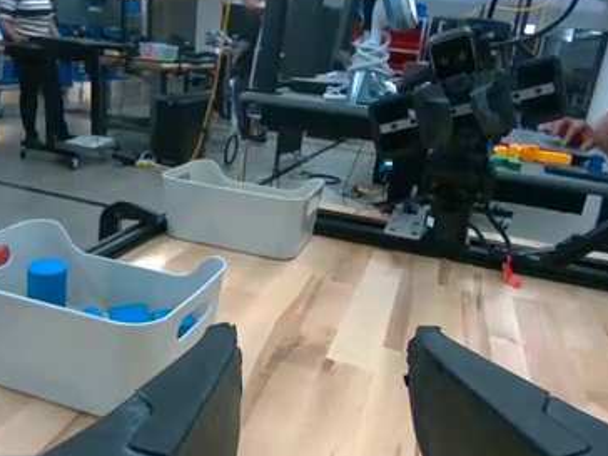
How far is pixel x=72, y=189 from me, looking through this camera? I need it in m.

3.7

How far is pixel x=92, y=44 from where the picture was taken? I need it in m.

4.2

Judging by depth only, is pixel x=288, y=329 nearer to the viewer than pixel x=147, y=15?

yes

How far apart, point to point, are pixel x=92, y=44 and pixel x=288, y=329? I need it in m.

4.3

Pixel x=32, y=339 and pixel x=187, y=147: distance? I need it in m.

4.5

